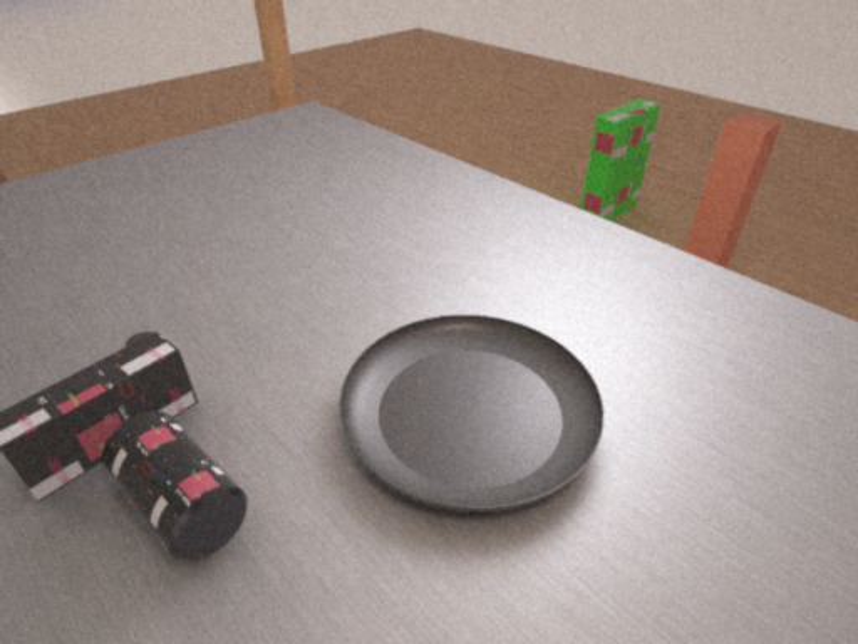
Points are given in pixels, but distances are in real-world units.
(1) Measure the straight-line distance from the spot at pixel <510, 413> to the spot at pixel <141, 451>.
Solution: 0.330 m.
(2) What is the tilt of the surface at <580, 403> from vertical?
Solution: 64 deg.
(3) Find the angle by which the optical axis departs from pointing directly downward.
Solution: 51 deg.
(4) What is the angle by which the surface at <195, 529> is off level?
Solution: 90 deg.
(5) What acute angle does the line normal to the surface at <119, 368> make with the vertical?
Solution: 0 deg.
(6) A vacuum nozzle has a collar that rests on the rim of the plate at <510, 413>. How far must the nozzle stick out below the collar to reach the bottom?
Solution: 0.024 m.
